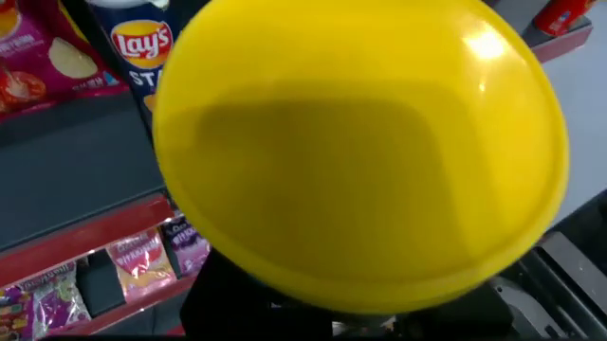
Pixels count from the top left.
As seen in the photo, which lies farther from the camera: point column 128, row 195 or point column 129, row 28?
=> point column 128, row 195
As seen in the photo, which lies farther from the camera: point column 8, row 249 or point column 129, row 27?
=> point column 8, row 249
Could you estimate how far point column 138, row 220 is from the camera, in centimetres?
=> 37.4 cm
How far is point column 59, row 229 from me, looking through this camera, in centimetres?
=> 34.4 cm
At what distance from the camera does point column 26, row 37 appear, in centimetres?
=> 35.2 cm
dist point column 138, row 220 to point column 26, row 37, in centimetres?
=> 24.2 cm
